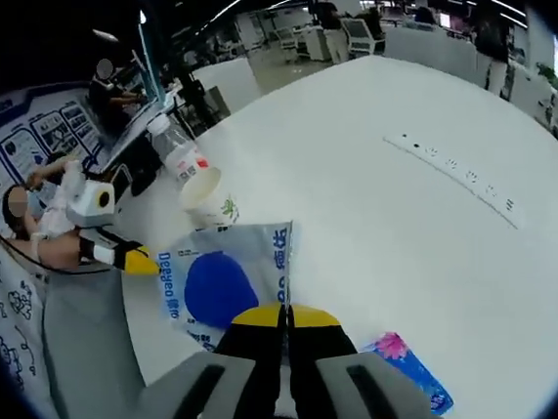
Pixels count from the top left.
Let me know the depth of the cup @ (x=206, y=198).
A: 23 centimetres
B: 16 centimetres
C: 34 centimetres
A
is the table @ (x=372, y=221) further away than 10 centimetres from cam
A: Yes
B: No
A
How far into the scene is the small pink-and-blue sachet @ (x=406, y=368), counting from the camera?
A: 22 centimetres
B: 12 centimetres
B
